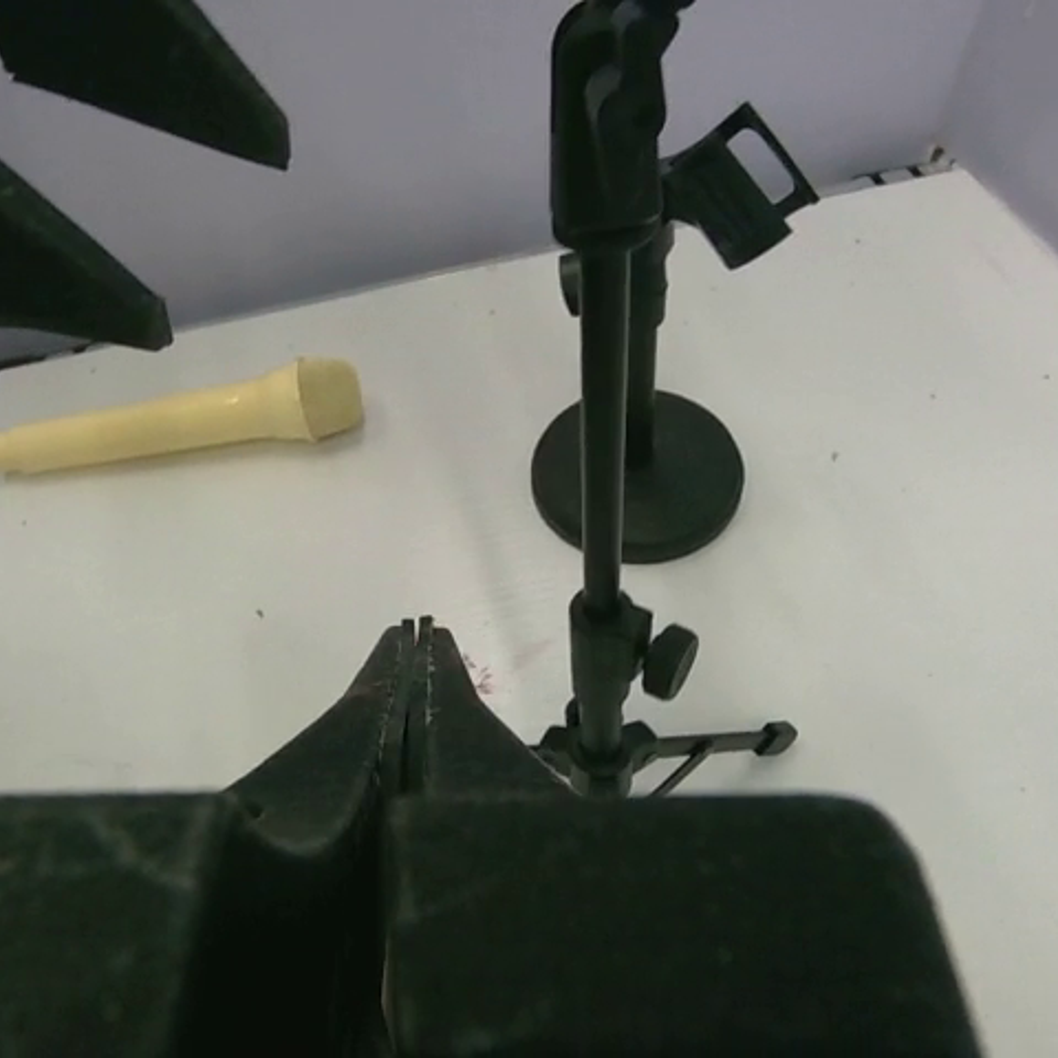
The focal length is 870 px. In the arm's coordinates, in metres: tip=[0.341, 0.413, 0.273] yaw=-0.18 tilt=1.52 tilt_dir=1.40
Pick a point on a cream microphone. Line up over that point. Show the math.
Cream microphone: pixel (186, 419)
Where the gripper would land: (493, 959)
Error right in the picture ≈ -0.172 m
Error up in the picture ≈ 0.289 m
Picture right, in the arm's axes = (cos(yaw), sin(yaw)) = (cos(-0.18), sin(-0.18)) = (0.984, -0.179)
Picture up, in the arm's axes = (-sin(yaw), cos(yaw)) = (0.179, 0.984)
Move = error right × picture right + error up × picture up = -0.172 × (0.984, -0.179) + 0.289 × (0.179, 0.984) = (-0.118, 0.315) m
Goal = tip + move = (0.341, 0.413) + (-0.118, 0.315) = (0.223, 0.728) m
Distance to move = √((-0.118)² + 0.315²) = 0.336 m
Lined up before moving (within 0.02 m)? 0.336 ≥ 0.02, so no
